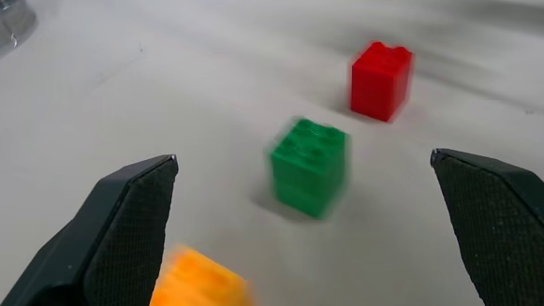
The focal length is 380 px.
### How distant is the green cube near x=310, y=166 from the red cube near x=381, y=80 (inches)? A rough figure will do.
3

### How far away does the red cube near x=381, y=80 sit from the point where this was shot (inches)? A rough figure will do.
9

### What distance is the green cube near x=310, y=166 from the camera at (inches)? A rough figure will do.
7

